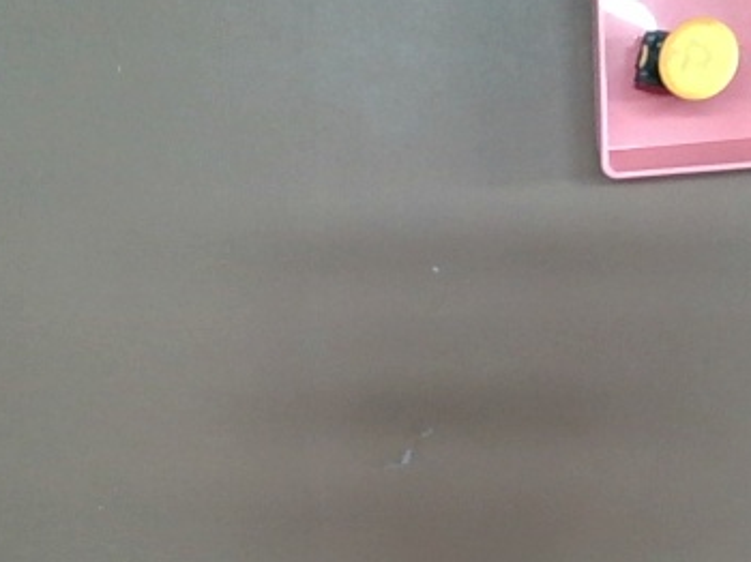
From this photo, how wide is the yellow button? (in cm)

3.9

